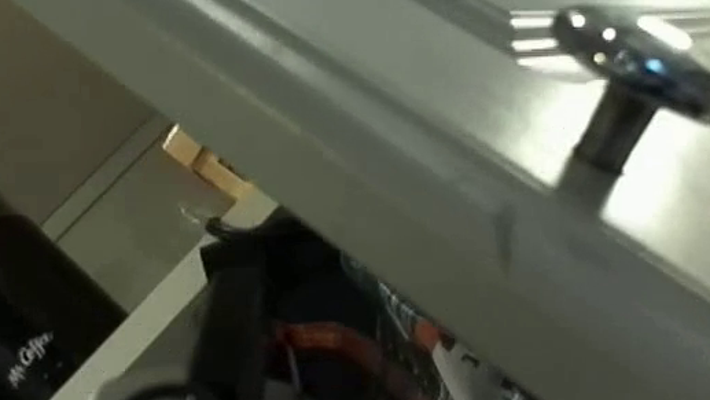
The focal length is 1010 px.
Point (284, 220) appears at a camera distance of 49 cm.
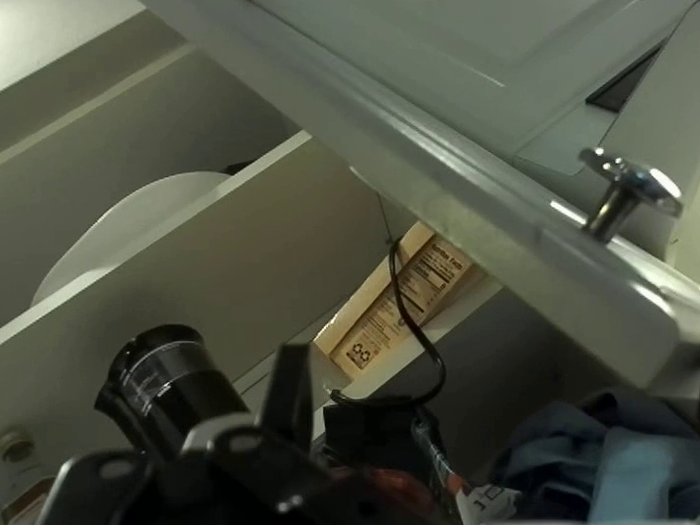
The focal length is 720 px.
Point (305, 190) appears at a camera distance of 78 cm.
